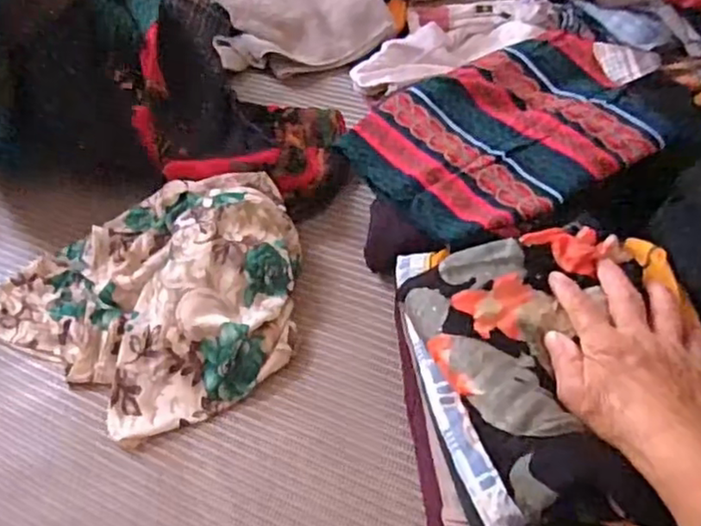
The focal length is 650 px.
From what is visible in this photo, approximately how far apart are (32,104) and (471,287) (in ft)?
1.77

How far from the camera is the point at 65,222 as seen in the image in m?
0.76

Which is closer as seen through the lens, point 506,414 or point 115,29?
point 506,414

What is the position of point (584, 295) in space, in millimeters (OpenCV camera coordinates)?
(175, 25, 529)

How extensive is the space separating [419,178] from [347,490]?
300 millimetres

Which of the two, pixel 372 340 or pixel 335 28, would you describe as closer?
pixel 372 340

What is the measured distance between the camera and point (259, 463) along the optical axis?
556 mm

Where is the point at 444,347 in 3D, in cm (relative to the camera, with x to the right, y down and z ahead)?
(6.9, 6.4, 50.9)

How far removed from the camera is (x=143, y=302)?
602 millimetres

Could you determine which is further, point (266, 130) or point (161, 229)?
point (266, 130)

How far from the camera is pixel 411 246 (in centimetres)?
64.7

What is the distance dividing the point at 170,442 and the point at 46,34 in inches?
18.99

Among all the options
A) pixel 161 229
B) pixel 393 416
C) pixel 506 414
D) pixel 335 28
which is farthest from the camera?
pixel 335 28

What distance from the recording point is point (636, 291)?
1.709ft

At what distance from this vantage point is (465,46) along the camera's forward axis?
0.87 m

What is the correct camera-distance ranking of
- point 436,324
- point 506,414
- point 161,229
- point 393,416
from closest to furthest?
1. point 506,414
2. point 436,324
3. point 393,416
4. point 161,229

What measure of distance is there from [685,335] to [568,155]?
208mm

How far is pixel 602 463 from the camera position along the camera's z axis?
46.7 centimetres

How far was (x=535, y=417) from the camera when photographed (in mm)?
462

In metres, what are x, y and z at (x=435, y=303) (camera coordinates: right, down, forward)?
(0.065, 0.033, 0.531)

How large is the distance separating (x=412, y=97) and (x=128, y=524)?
50.5 centimetres

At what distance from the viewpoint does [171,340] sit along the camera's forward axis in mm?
583

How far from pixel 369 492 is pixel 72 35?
1.928ft
